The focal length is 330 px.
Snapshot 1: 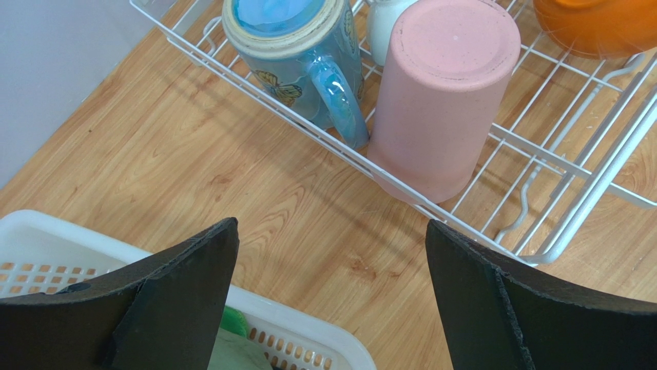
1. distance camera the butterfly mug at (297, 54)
20.3 centimeters from the camera.
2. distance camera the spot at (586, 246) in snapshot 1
I'd say 28.1 centimeters.
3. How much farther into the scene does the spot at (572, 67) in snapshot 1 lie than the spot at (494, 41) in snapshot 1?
by 13.5 centimeters
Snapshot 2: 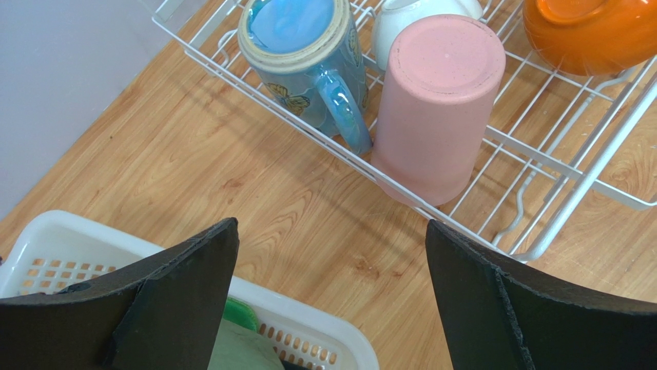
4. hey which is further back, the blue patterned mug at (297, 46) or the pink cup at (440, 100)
I'd go with the blue patterned mug.
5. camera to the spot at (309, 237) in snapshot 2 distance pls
Close to 35.5 centimeters.
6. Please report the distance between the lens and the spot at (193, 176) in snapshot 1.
The spot at (193, 176) in snapshot 1 sits about 38.0 centimeters away.
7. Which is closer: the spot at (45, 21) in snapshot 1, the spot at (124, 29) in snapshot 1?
The spot at (45, 21) in snapshot 1.
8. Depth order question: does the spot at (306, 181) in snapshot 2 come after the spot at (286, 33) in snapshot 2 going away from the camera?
yep
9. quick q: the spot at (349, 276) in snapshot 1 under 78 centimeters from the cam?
yep
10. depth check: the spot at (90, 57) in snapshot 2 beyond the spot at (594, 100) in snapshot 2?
yep
